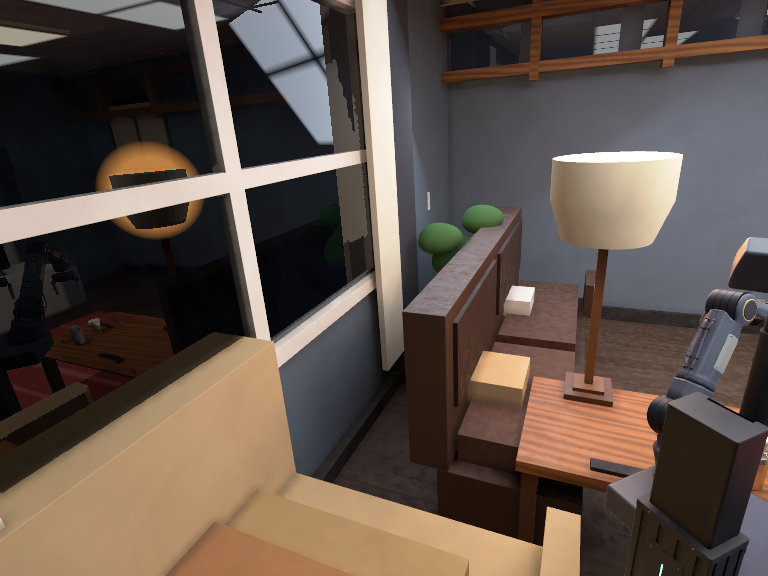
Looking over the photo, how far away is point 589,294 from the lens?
10.190ft

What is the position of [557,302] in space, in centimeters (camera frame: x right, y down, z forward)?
(122.7, 10.3, 308.6)

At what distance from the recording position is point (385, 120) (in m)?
2.468

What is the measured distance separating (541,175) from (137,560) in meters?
3.760

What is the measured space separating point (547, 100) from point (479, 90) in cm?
57.7

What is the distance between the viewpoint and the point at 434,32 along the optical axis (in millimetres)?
3450

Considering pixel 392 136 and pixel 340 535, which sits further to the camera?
pixel 392 136

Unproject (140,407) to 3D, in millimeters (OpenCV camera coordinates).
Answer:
(-723, 355, 1295)

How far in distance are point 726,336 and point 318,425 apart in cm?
180.5

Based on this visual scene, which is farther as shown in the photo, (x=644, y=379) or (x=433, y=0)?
(x=433, y=0)

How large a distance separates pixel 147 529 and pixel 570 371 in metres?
1.938

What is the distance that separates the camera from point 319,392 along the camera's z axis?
2.285 m

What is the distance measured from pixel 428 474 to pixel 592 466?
1.015m

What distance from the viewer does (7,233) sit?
3.121 ft

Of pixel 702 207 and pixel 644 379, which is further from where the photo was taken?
pixel 702 207

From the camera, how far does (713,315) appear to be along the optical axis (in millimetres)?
1166

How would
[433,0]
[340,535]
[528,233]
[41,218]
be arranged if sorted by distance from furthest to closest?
[528,233], [433,0], [340,535], [41,218]

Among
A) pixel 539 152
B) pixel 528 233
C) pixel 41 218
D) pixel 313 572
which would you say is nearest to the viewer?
pixel 41 218

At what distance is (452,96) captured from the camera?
153.24 inches

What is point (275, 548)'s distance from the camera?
1332 millimetres

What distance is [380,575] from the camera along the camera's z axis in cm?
128.2

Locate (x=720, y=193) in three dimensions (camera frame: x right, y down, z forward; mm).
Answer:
(2591, -728, 3359)

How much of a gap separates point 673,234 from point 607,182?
261.1 centimetres
